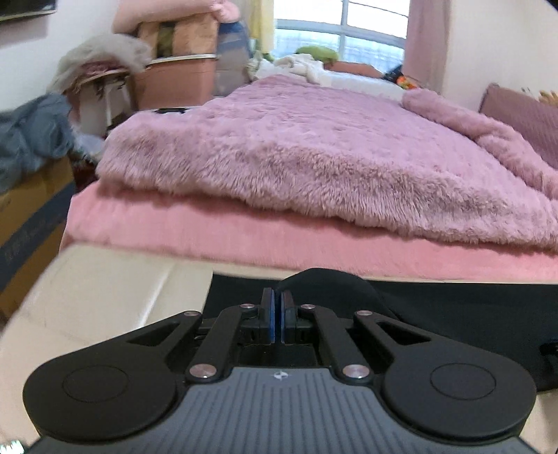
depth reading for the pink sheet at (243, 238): 0.36 metres.
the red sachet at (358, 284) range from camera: Not in view.
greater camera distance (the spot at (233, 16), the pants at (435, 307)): The spot at (233, 16).
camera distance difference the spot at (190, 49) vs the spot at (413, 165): 0.88 metres.
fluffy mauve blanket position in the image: (296, 147)
